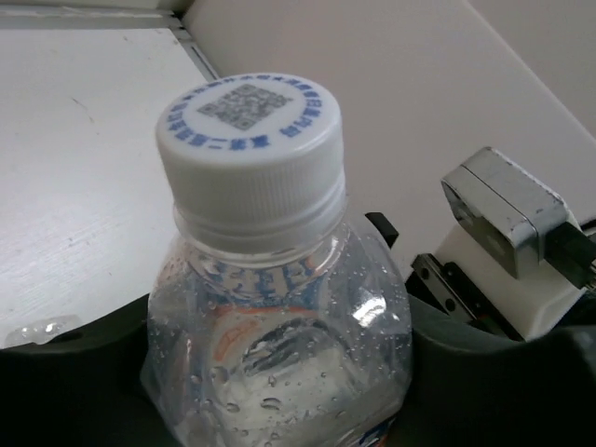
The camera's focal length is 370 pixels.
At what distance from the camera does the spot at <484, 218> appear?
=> 139 millimetres
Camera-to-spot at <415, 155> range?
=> 669 millimetres
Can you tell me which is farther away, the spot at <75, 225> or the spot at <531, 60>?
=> the spot at <531, 60>
